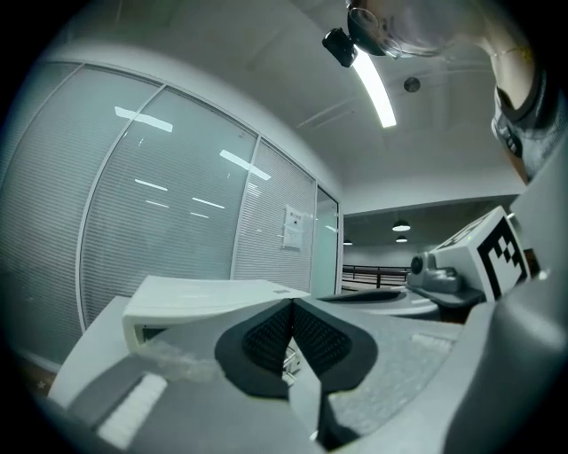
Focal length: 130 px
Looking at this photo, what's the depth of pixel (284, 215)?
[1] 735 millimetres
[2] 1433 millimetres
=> 2
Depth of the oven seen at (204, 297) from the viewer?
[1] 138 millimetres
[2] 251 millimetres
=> 2
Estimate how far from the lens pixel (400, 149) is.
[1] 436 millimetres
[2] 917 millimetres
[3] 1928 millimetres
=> 3
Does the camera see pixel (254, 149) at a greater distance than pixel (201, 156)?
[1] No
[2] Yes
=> 2
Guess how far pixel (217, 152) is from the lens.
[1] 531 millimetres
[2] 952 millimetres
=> 2
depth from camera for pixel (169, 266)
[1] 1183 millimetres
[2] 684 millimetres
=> 2
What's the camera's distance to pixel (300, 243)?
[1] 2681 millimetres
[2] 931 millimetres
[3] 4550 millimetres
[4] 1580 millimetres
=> 4
